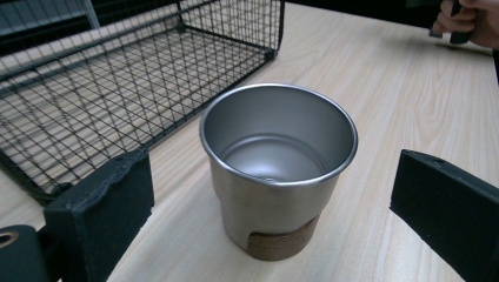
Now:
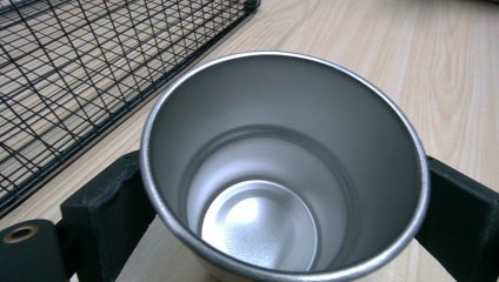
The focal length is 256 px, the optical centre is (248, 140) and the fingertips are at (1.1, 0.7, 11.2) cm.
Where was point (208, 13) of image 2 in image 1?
[237, 61]
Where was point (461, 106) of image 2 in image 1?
[440, 134]
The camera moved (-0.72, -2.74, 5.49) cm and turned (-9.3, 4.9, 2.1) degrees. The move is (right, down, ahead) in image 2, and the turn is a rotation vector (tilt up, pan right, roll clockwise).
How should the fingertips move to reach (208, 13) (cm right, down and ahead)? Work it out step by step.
In image 1: (237, 61)
Lens distortion: small
Corrected for the turn = (237, 61) rotated by (9.3, -4.9, -2.1) degrees = (209, 13)
Disparity in x = 209 − 208 = 1 px, too small to triangulate
Depth by eye ≈ 26.4 cm
Right of the camera = (x − centre x) × depth ÷ focal length = (208 − 248) × 26.4 ÷ 256 = -4.1 cm
Down from the camera = (y − centre y) × depth ÷ focal length = (13 − 140) × 26.4 ÷ 256 = -13.1 cm
From the fingertips = (right, down, depth) − fingertips = (-4.1, -13.1, 26.4) − (1.1, 0.7, 11.2) = (-5.2, -13.8, 15.2) cm
Between the fingers? no
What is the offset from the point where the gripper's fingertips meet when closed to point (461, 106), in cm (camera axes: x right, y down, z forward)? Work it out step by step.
In image 1: (440, 134)
Lens distortion: small
Corrected for the turn = (440, 134) rotated by (9.3, -4.9, -2.1) degrees = (410, 87)
Disparity in x = 410 − 461 = -51 px
Pixels from centre = 410 − 248 = 162 px
Depth = (focal length × move right − pixels from centre × move ahead) ÷ disparity = (256 × (-0.72) − 162 × 5.49) ÷ (-51) = (-184.32 − 889.38) ÷ (-51) = -1073.7 ÷ (-51) = 21.1 cm
Right of the camera ≈ 17.9 cm
Down from the camera ≈ -2.9 cm
From the fingertips = (right, down, depth) − fingertips = (17.9, -2.9, 21.1) − (1.1, 0.7, 11.2) = (16.8, -3.6, 9.9) cm
Between the fingers? no
